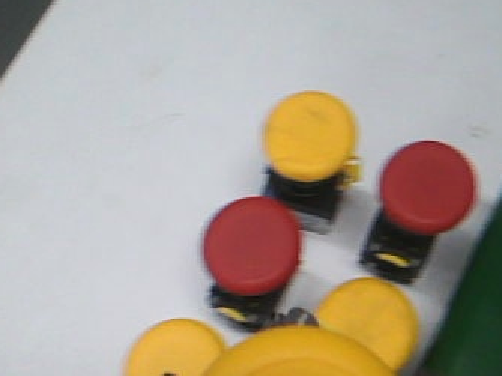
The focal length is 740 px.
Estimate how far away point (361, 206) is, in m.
0.360
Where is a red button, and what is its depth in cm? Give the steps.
Location: (253, 238)
Edges: (251, 197), (251, 295)
Apparent size = 295 - 197 = 98 px
True size ~ 3.8 cm
Depth = focal length * true size / apparent size = 740 * 3.8 / 98 = 28.7 cm
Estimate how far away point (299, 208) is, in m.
0.330
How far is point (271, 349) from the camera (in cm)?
11.8
